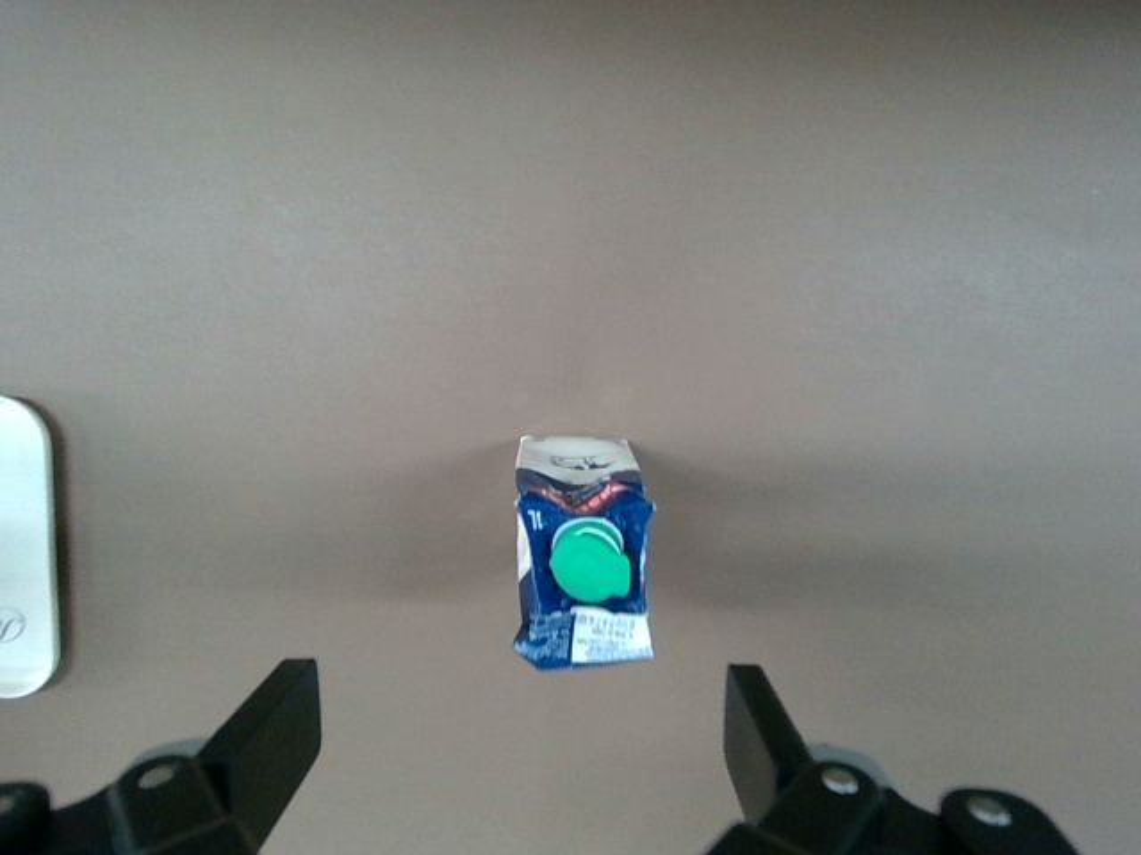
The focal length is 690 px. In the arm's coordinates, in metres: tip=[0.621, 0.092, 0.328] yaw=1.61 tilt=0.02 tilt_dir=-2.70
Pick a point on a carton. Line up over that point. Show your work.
Carton: at (582, 570)
Going straight down, the gripper lands at: (549, 536)
Error right in the image ≈ 0.014 m
Error up in the image ≈ -0.013 m
Image right, in the arm's axes = (cos(yaw), sin(yaw)) = (cos(1.61), sin(1.61)) = (-0.039, 0.999)
Image up, in the arm's axes = (-sin(yaw), cos(yaw)) = (-0.999, -0.039)
Move = error right * image right + error up * image up = 0.014 * (-0.039, 0.999) + (-0.013) * (-0.999, -0.039) = (0.012, 0.014) m
New position = tip + move = (0.621, 0.092) + (0.012, 0.014) = (0.633, 0.106) m
Distance to move = sqrt(0.012^2 + 0.014^2) = 0.018 m
Lined up already (within 0.02 m)? 0.018 < 0.02, so yes
